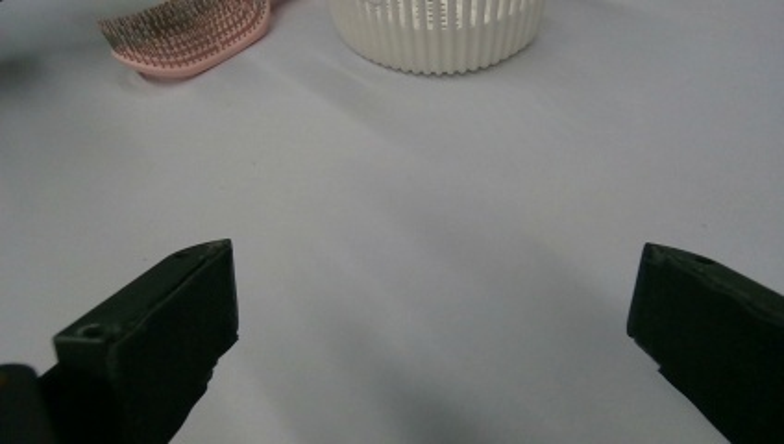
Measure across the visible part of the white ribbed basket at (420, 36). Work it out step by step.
True span ≈ 12.0 cm
Edges: (343, 37), (533, 37)
Span in pixels = 533 - 343 = 190 px
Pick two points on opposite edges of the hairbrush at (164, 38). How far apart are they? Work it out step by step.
True span ≈ 11.8 cm
Edges: (106, 38), (259, 38)
Span in pixels = 259 - 106 = 153 px
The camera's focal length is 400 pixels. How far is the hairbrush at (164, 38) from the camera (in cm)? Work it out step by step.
Depth = focal length * true span / span in pixels = 400 * 11.8 / 153 = 30.8 cm
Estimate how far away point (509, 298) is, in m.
0.156
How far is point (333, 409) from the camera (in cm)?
13.9
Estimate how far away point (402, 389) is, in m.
0.140
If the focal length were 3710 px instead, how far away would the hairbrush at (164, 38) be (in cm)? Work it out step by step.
Depth = focal length * true span / span in pixels = 3710 * 11.8 / 153 = 286.1 cm
